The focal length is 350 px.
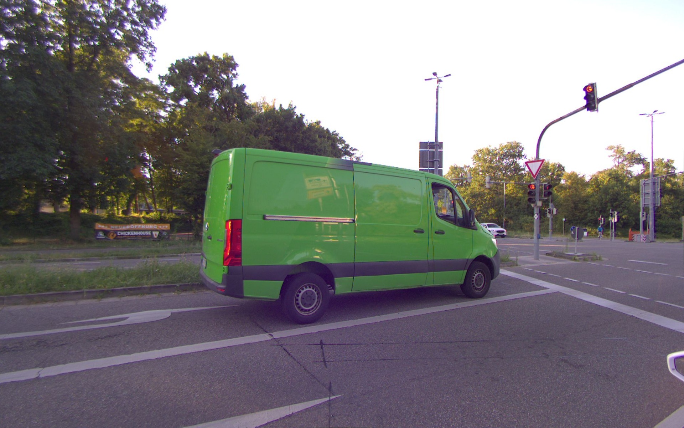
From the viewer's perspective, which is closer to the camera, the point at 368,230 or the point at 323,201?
the point at 323,201

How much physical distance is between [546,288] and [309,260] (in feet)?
18.1

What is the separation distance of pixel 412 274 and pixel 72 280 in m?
6.03

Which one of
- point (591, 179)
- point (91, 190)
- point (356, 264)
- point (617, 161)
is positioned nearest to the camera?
point (356, 264)

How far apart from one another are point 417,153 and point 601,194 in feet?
144

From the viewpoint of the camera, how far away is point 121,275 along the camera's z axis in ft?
23.0

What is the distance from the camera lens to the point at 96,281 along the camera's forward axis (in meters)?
6.38

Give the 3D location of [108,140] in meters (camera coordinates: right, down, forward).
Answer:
(-14.00, -4.33, 20.81)

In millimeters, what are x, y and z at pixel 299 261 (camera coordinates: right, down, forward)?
(-663, 622, 5087)

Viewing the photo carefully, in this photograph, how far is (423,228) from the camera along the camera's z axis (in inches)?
239

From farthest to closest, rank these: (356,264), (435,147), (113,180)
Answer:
1. (435,147)
2. (113,180)
3. (356,264)

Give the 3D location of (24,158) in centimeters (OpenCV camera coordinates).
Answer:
(-1405, -244, 1538)

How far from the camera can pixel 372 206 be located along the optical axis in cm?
554

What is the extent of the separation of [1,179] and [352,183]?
22.1m

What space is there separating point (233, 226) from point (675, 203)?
272ft

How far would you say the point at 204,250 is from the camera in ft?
16.3

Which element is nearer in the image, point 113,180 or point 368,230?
point 368,230

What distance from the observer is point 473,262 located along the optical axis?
6.83 m

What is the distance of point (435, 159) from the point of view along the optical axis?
105 ft

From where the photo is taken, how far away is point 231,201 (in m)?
4.45

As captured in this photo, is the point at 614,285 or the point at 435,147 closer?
the point at 614,285

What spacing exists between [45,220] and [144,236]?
13.9 m

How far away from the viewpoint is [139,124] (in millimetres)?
41858
